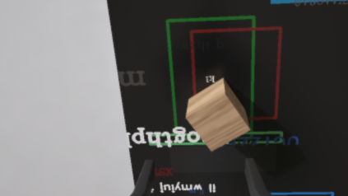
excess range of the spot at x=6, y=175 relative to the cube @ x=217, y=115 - 8 cm
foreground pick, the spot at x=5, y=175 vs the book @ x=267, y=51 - the book @ x=267, y=51
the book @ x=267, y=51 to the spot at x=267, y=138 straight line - 6 cm
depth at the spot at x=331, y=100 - 18 cm
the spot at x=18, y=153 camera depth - 24 cm
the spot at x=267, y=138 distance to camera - 20 cm
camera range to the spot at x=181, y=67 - 18 cm
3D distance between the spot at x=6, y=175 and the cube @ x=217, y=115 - 19 cm
